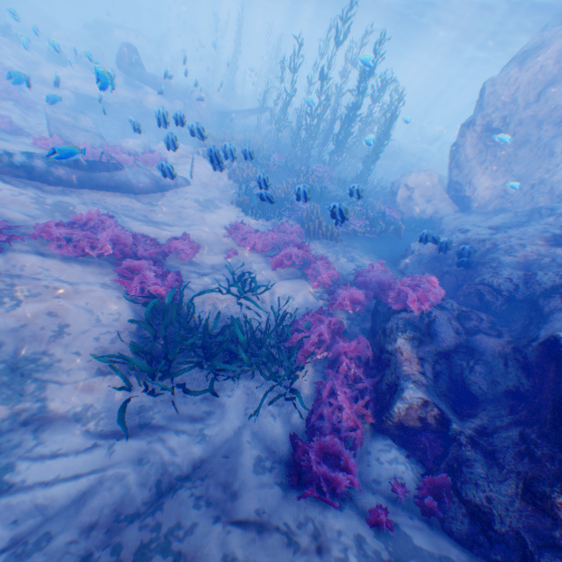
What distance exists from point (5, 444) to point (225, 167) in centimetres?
1415

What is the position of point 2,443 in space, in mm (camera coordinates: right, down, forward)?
(-3913, 2286, 3943)

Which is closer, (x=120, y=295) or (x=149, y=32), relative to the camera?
(x=120, y=295)

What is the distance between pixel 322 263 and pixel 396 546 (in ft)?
22.1

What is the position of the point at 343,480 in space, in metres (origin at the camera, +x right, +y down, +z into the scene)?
(0.94, 2.98, 4.19)

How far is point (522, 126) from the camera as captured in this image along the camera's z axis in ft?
40.8

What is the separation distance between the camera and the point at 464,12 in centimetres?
2222

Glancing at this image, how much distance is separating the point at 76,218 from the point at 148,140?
17.7 m

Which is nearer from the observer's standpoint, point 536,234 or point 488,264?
point 488,264

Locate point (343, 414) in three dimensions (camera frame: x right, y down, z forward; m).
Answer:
(1.26, 2.68, 5.62)

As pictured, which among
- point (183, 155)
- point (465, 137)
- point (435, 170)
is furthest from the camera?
point (435, 170)

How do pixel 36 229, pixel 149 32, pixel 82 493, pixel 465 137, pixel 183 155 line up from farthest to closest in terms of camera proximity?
pixel 149 32, pixel 183 155, pixel 465 137, pixel 36 229, pixel 82 493

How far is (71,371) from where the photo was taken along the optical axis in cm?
500

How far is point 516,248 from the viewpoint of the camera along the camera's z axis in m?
8.59

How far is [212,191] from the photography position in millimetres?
13258

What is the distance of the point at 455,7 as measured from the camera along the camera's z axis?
2194 cm

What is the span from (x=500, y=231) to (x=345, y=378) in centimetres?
794

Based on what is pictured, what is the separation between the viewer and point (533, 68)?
39.2ft

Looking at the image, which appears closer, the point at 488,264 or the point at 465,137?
the point at 488,264

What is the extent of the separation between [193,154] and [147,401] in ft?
45.0

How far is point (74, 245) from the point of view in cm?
682

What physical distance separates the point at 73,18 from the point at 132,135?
163 ft

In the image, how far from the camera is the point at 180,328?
6.32 meters
